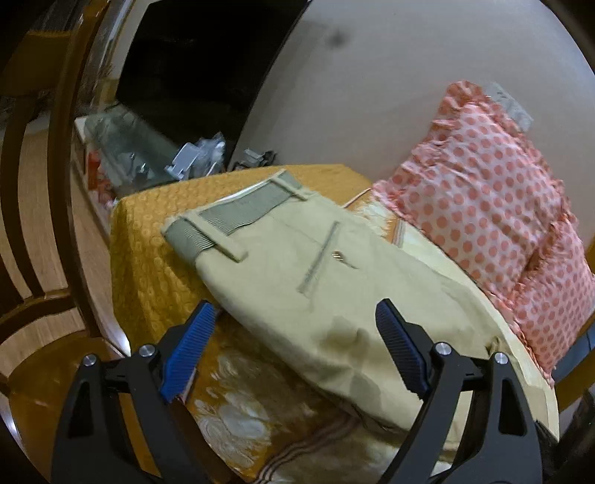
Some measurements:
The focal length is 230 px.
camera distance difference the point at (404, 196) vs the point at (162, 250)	0.355 meters
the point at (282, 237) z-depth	0.179 meters
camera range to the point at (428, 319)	0.172 meters
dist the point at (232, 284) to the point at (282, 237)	0.072 meters
